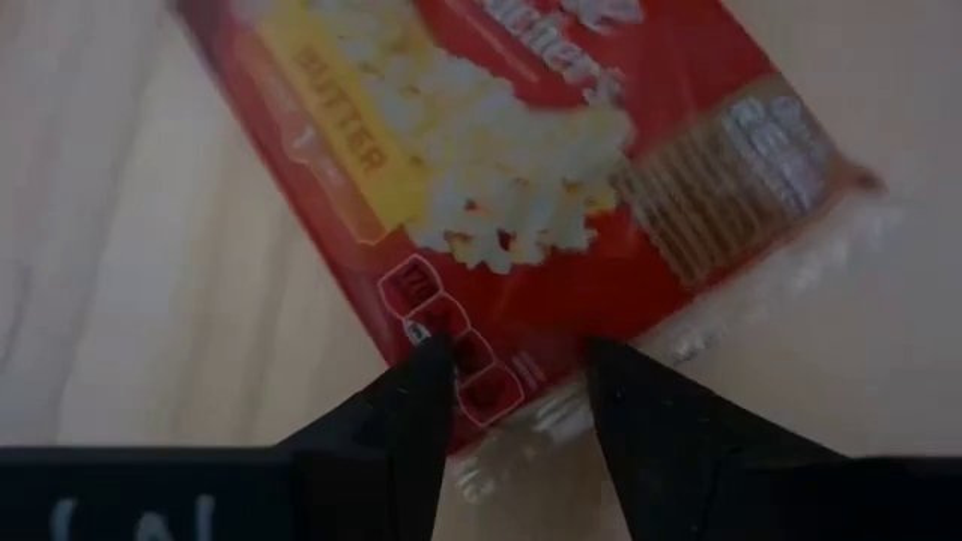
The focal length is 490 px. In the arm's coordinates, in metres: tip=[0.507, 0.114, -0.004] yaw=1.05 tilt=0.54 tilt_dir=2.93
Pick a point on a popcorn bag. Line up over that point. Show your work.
Popcorn bag: at (549, 158)
Going straight down, the gripper lands at: (529, 360)
Error right in the image ≈ 0.006 m
Error up in the image ≈ 0.042 m
Image right, in the arm's axes = (cos(yaw), sin(yaw)) = (cos(1.05), sin(1.05)) = (0.498, 0.867)
Image up, in the arm's axes = (-sin(yaw), cos(yaw)) = (-0.867, 0.498)
Move = error right * image right + error up * image up = 0.006 * (0.498, 0.867) + 0.042 * (-0.867, 0.498) = (-0.033, 0.026) m
New position = tip + move = (0.507, 0.114) + (-0.033, 0.026) = (0.474, 0.140) m
Distance to move = sqrt((-0.033)^2 + 0.026^2) = 0.042 m
Lined up before moving (within 0.02 m)? 0.042 >= 0.02, so no
